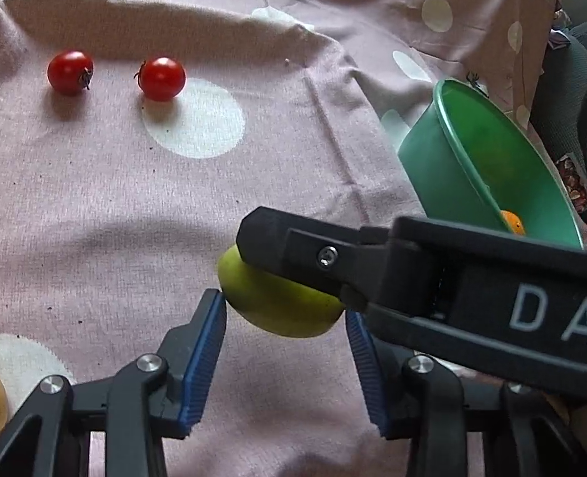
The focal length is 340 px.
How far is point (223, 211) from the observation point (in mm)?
172

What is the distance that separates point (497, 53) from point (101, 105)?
637mm

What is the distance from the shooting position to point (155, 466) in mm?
50

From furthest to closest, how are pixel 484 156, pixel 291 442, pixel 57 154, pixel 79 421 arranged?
pixel 484 156 > pixel 57 154 > pixel 291 442 > pixel 79 421

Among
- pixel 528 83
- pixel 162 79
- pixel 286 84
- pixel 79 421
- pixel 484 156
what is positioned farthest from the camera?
pixel 528 83

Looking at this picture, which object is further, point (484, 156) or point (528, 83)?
point (528, 83)

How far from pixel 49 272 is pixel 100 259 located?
0.083ft

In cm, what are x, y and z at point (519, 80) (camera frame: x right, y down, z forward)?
(46.2, -31.1, 52.5)

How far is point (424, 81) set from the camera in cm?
37.2

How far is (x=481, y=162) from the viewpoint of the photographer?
1.011 feet

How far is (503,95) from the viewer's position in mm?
508

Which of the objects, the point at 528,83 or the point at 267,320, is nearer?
the point at 267,320

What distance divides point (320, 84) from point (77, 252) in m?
0.194

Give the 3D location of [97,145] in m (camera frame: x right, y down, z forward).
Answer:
(-0.104, -0.048, 0.155)

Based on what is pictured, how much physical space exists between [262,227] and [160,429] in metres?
0.063

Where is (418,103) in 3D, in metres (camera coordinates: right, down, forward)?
(0.138, -0.146, 0.335)

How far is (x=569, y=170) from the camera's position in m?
0.519

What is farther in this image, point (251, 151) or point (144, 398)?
point (251, 151)

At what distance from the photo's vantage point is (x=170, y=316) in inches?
5.41

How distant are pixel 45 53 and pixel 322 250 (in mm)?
219

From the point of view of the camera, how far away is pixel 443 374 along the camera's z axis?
7.4 centimetres

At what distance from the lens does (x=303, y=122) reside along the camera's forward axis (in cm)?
22.3

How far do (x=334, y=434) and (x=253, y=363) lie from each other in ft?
0.158
